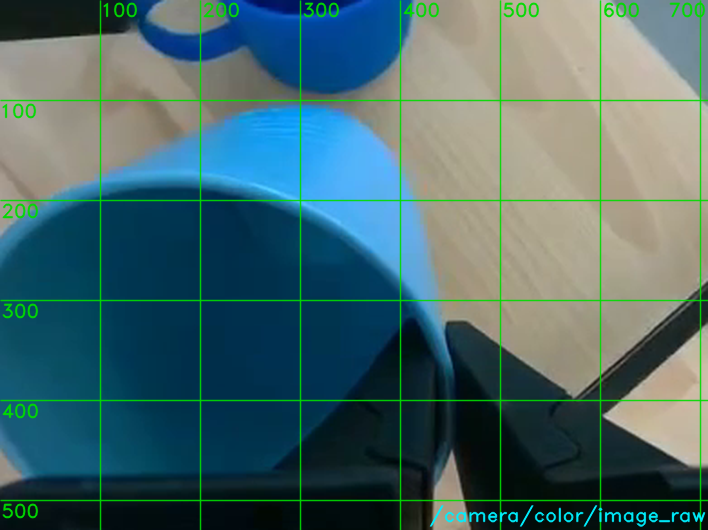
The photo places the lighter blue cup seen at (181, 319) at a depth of 5.9 inches.
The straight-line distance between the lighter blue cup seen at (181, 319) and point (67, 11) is 2.9 inches.
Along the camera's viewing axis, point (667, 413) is 16.1 inches out.
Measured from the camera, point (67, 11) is 4.2 inches away.
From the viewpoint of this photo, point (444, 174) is 11.3 inches away.
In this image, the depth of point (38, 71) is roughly 18.1 inches.
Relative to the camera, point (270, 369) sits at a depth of 6.2 inches.
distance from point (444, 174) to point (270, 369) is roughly 6.4 inches
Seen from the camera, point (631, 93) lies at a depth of 11.2 inches.
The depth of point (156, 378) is 5.5 inches.
